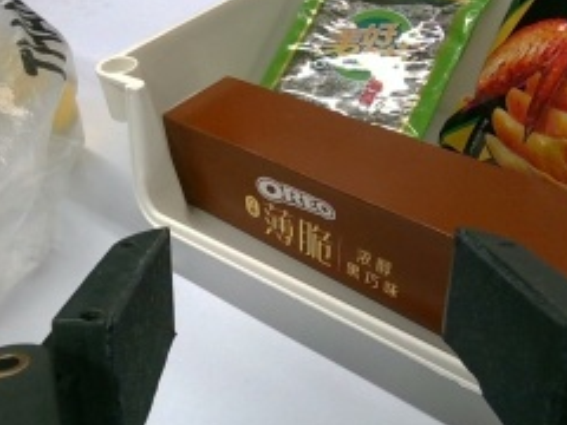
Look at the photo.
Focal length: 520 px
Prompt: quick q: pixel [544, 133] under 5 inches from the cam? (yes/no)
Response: No

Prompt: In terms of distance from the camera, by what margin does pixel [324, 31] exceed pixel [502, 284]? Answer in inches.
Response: 9

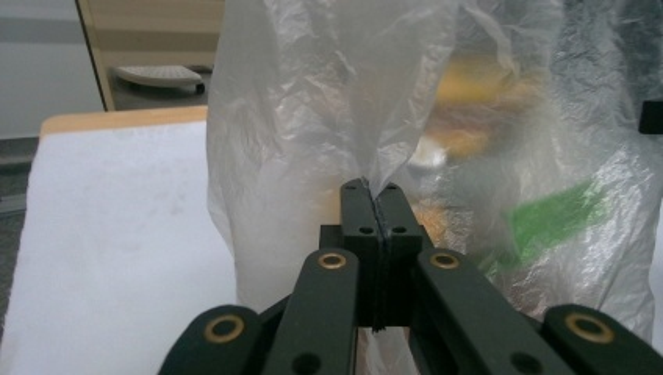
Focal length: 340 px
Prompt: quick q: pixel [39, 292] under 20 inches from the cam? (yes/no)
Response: Yes

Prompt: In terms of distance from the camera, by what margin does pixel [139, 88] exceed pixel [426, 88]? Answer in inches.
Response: 67

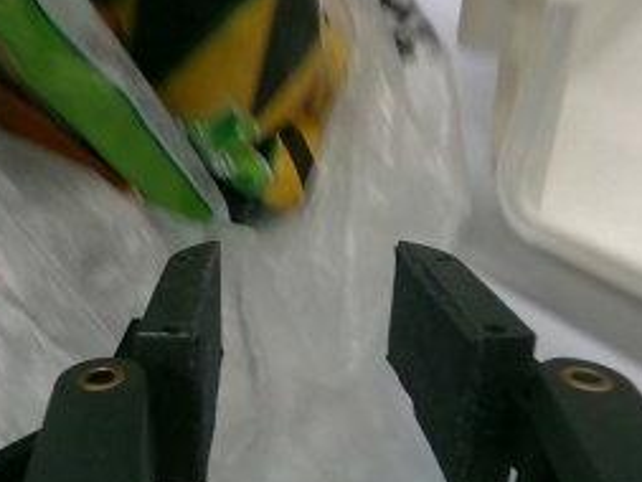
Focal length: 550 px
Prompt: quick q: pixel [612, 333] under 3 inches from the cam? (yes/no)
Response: No

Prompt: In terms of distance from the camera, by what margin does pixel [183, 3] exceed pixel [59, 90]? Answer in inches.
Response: 1

